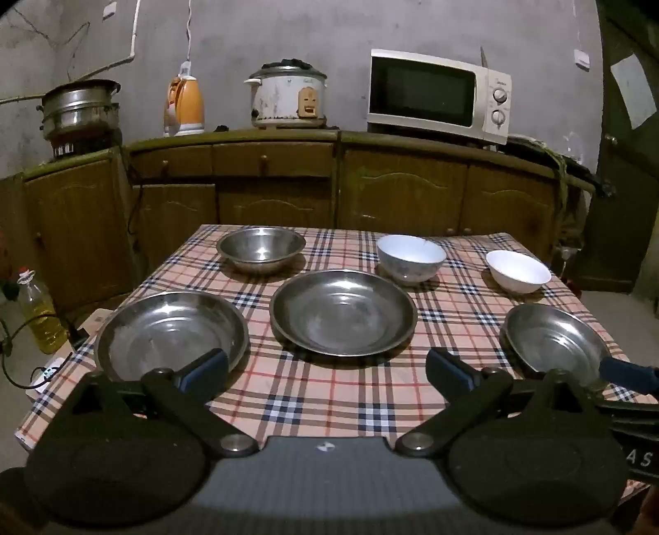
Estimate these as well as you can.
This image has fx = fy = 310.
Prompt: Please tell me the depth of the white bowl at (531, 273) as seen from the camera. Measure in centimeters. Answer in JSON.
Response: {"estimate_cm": 54.8}

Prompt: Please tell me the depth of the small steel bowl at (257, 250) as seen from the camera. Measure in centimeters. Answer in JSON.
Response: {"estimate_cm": 59.6}

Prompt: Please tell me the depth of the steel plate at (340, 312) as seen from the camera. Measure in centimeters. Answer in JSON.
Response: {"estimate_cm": 46.0}

